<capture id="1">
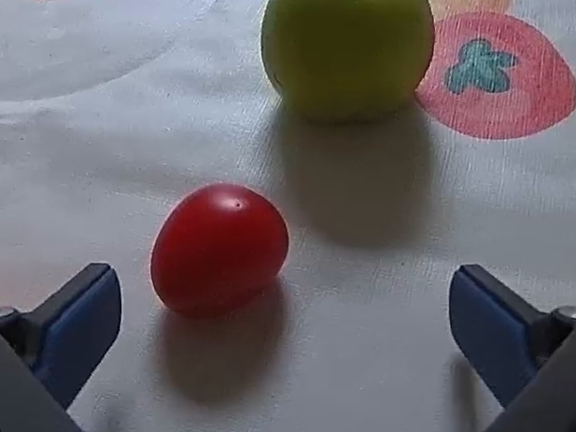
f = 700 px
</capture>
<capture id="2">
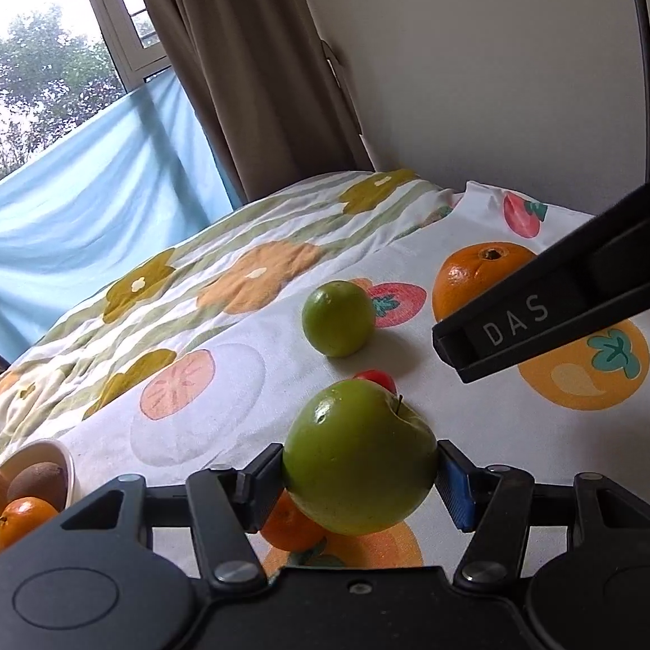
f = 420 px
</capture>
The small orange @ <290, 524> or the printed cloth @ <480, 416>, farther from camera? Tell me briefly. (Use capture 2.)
The printed cloth is the farther one.
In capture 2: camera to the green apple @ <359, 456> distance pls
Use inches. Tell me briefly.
Estimated at 4.7 inches.
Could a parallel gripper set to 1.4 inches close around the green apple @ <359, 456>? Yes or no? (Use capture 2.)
no
